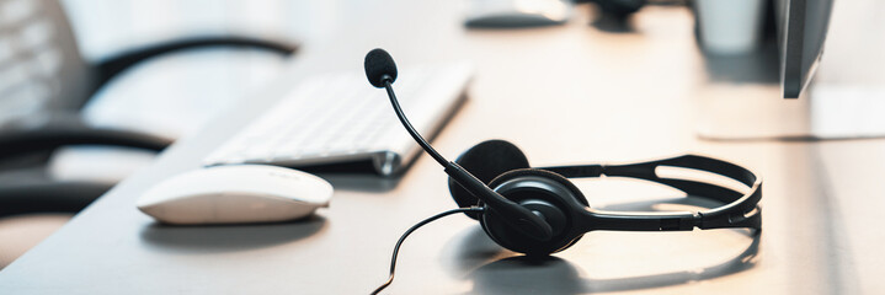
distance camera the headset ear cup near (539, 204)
The distance between the lens and the headset ear cup near (539, 204) is 0.707 m.
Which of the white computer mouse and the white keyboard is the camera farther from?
As for the white computer mouse and the white keyboard, the farther away is the white keyboard.
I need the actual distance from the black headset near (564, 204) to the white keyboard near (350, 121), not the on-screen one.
From the black headset near (564, 204) to the white keyboard near (350, 121) it is 0.325 m.
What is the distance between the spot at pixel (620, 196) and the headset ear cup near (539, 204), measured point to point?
The spot at pixel (620, 196) and the headset ear cup near (539, 204) sit about 0.130 m from each other.
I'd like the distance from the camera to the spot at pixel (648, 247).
The spot at pixel (648, 247) appears at a camera distance of 0.732 m.
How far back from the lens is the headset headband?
The range from the camera to the headset headband is 0.705 m.
